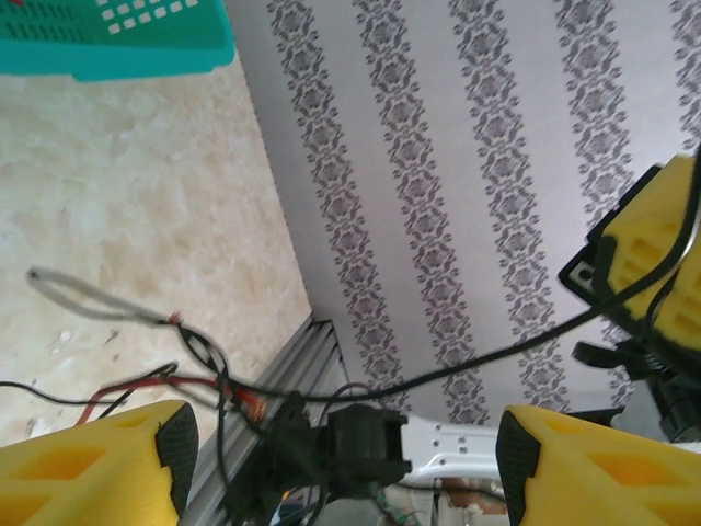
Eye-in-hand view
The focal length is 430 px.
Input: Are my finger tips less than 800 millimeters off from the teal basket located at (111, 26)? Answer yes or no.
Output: Yes.
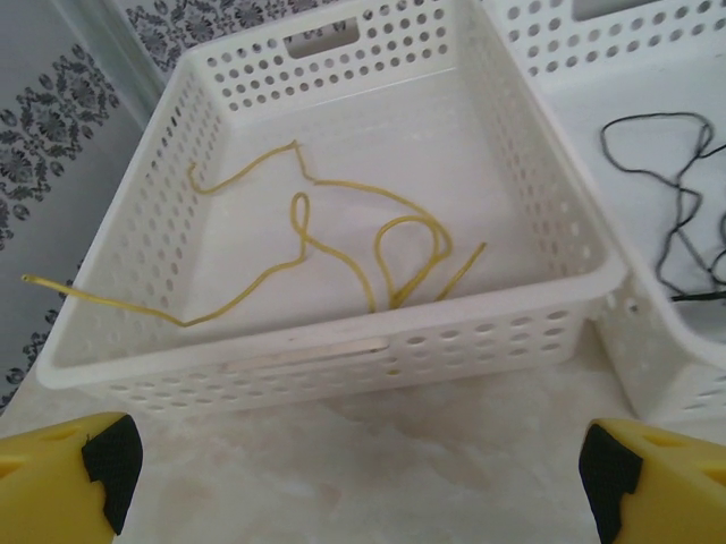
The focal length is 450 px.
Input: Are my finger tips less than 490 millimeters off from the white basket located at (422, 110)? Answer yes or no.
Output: Yes.
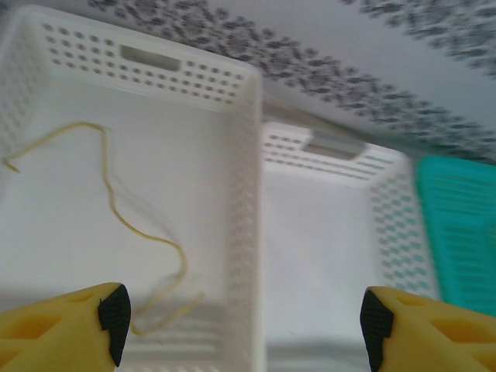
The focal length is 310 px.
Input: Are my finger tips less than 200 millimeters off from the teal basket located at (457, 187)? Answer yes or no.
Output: No.
